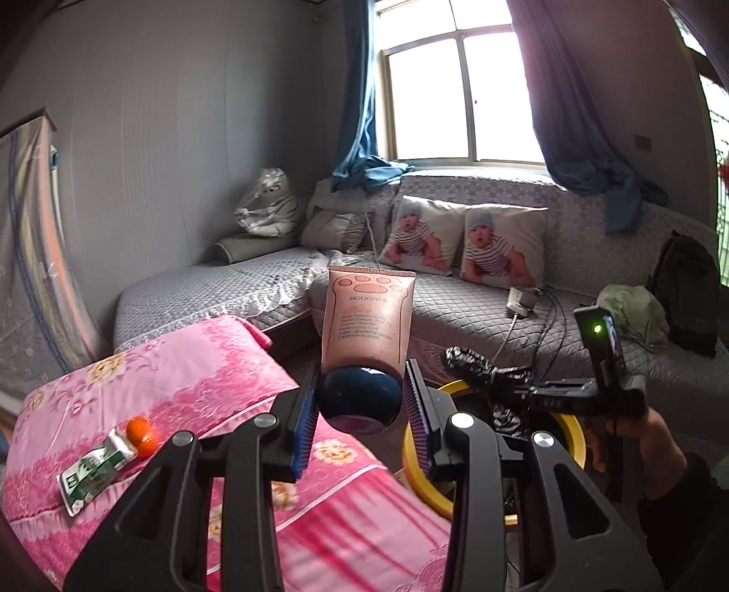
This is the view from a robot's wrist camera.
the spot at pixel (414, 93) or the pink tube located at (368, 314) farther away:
spot at pixel (414, 93)
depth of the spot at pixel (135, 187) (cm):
127.6
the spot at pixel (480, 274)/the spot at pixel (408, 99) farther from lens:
spot at pixel (408, 99)
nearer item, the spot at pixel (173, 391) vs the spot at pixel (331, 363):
spot at pixel (331, 363)
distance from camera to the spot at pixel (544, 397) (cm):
21.7
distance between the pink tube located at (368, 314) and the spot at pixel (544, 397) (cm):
21.9
